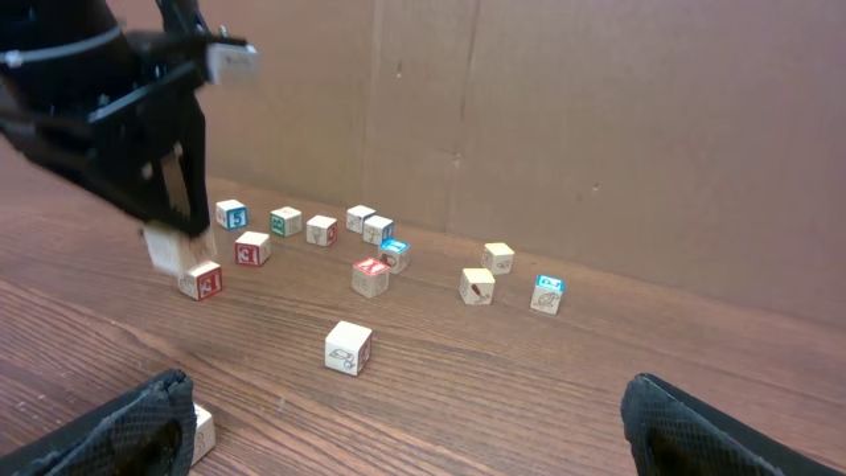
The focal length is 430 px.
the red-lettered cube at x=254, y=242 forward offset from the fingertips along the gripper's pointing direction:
37.3 cm
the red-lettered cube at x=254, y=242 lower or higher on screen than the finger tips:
higher
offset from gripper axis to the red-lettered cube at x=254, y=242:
left 19.3 cm / down 14.0 cm
